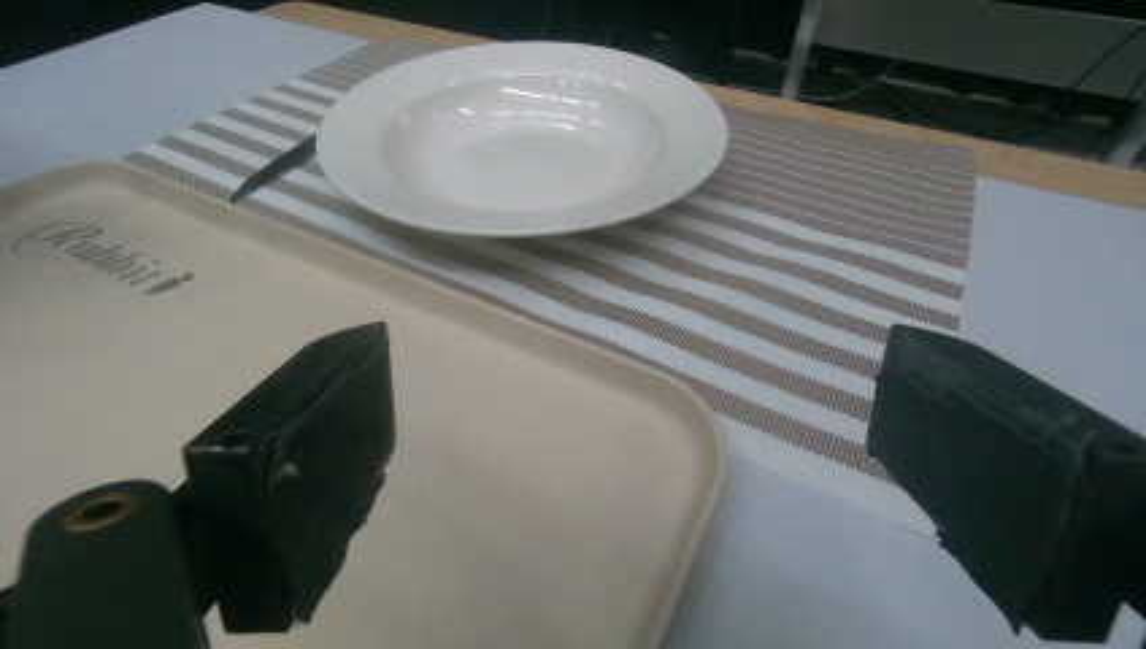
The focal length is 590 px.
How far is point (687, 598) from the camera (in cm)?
17.1
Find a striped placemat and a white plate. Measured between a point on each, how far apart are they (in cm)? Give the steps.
Striped placemat: at (747, 290), depth ≈ 26.7 cm
White plate: at (514, 139), depth ≈ 35.1 cm
Offset across the image ≈ 14.8 cm
Depth offset = 35.1 - 26.7 = 8.4 cm
Straight-line distance = sqrt(offset across the image^2 + depth offset^2) = sqrt(14.8^2 + 8.4^2) = 17.0 cm
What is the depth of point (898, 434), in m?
0.08
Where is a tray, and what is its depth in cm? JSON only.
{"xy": [522, 547], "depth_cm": 18.0}
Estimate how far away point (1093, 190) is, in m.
0.36
